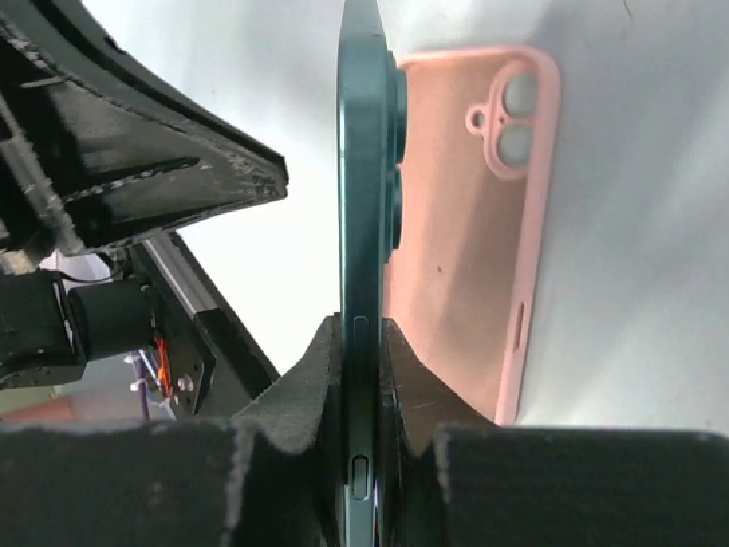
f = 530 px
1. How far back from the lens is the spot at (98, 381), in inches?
26.2 inches.
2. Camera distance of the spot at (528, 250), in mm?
193 millimetres.
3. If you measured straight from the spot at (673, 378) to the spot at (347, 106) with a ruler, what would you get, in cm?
13.9 centimetres.
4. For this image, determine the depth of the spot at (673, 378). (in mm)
162 millimetres.
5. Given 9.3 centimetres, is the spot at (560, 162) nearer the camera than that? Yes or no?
No.
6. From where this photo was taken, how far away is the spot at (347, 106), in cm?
8.5 centimetres.
